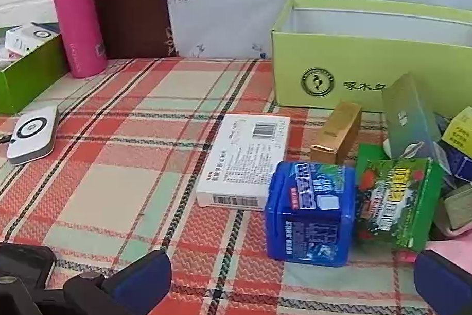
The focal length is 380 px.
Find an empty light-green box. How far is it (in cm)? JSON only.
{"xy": [395, 69], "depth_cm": 38.1}
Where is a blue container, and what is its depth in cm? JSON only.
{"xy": [310, 213], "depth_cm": 23.7}
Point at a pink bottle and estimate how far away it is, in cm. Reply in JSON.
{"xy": [75, 17], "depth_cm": 47.6}
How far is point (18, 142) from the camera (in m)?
0.353
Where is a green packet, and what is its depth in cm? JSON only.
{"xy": [395, 203], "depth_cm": 24.6}
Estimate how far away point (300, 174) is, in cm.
26.3
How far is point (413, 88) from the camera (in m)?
0.335
